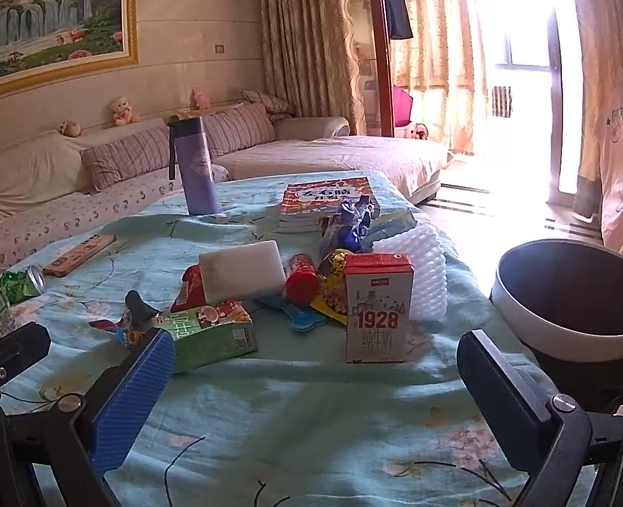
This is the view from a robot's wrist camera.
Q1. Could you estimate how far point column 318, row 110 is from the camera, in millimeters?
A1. 2692 mm

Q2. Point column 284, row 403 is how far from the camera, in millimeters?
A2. 228 mm

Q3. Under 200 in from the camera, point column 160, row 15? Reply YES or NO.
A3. YES

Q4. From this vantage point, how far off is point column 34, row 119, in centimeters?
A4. 159.1 cm

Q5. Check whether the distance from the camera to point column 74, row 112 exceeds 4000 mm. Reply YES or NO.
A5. NO

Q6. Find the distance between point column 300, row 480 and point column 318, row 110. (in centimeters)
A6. 285.8 cm

